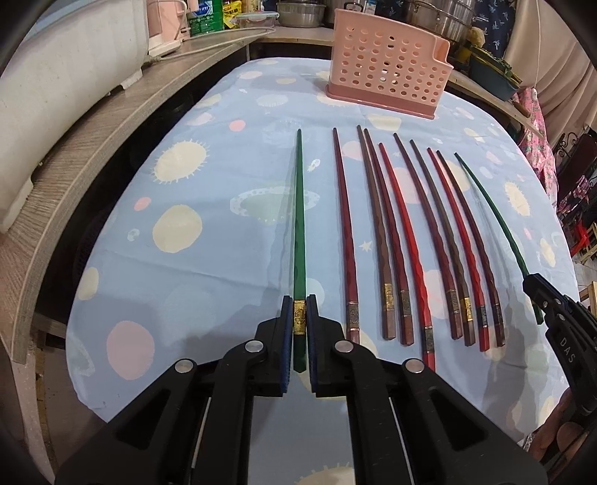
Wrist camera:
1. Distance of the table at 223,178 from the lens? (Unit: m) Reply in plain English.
The camera is separated from the table at 223,178 by 0.203 meters.
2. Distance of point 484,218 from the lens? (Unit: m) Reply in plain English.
The camera is separated from point 484,218 by 0.196 meters.
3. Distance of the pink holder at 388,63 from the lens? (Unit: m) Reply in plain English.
The camera is separated from the pink holder at 388,63 by 0.232 meters.
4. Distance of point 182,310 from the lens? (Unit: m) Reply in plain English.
The camera is separated from point 182,310 by 0.143 meters.
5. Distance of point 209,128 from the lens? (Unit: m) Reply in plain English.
The camera is separated from point 209,128 by 0.244 meters.
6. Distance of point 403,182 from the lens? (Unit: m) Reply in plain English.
The camera is separated from point 403,182 by 0.211 meters.
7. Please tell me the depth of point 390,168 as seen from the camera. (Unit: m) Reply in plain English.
The camera sees point 390,168 at a depth of 0.216 meters.
